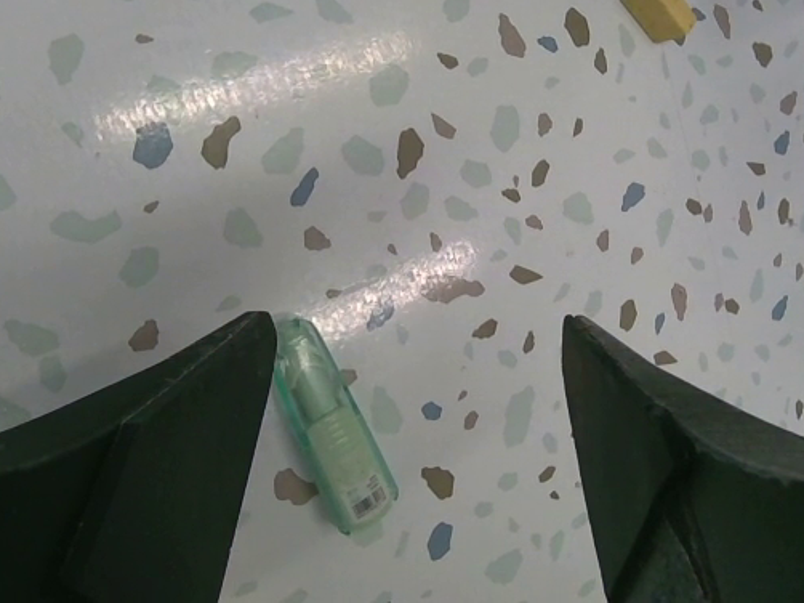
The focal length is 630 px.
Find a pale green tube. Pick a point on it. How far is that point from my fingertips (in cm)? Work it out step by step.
Where the fingertips would meet: pixel (416, 326), depth ≈ 14.8 cm
Pale green tube: pixel (337, 428), depth ≈ 22.8 cm
Ahead = object depth - fingertip depth = 22.8 - 14.8 = 8.0 cm
Right of the fingertips ≈ -3.3 cm
Down from the fingertips ≈ 5.1 cm
Total distance = sqrt(ahead^2 + right^2 + down^2) = sqrt(8.0^2 + (-3.3)^2 + 5.1^2) = 10.0 cm
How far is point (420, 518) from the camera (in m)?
0.261
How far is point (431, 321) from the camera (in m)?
0.262
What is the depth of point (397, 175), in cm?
25.4
